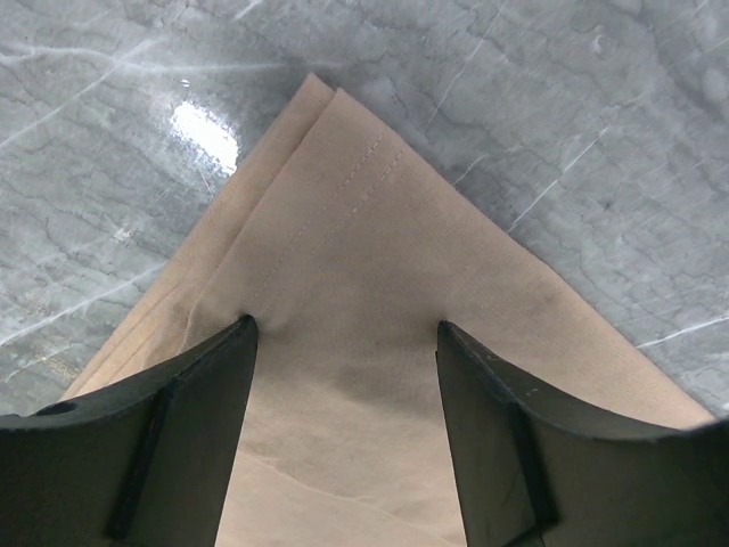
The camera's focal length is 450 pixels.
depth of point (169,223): 5.4 inches.
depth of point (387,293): 5.9 inches.
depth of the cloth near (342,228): 5.5 inches.
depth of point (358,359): 6.3 inches.
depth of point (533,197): 5.3 inches.
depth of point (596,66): 4.6 inches.
